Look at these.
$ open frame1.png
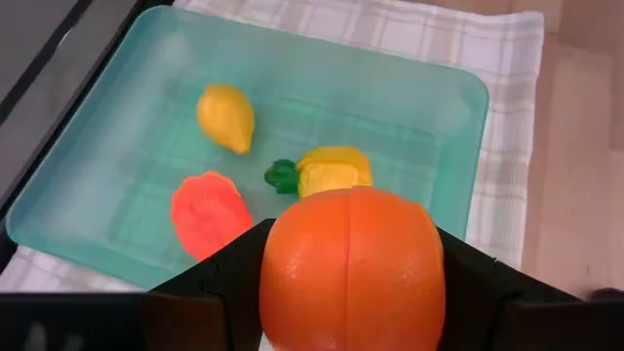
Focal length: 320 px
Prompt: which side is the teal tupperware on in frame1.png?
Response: right

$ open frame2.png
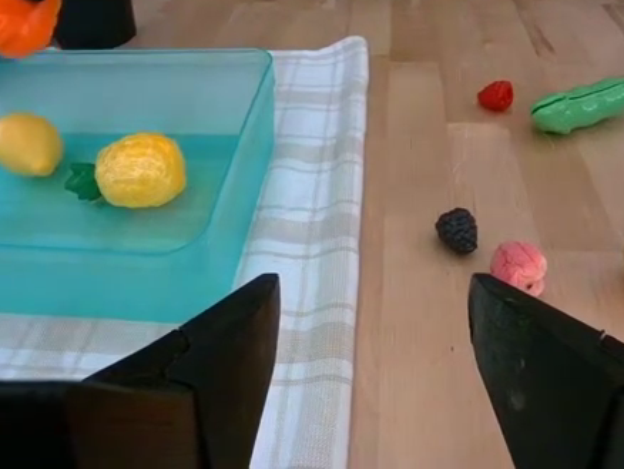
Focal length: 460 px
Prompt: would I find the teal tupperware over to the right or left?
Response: left

